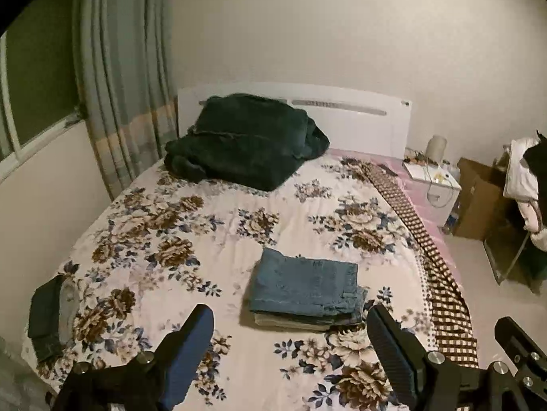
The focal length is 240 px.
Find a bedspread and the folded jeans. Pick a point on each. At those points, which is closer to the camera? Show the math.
Bedspread: at (247, 370), depth ≈ 61.8 cm
Folded jeans: at (307, 285), depth ≈ 72.8 cm
Comparison: 61.8 < 72.8
Closer: bedspread
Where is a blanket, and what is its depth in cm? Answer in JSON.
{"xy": [243, 145], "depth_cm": 131.6}
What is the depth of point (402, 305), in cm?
77.4
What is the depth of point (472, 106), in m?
1.397
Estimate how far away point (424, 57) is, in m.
1.245
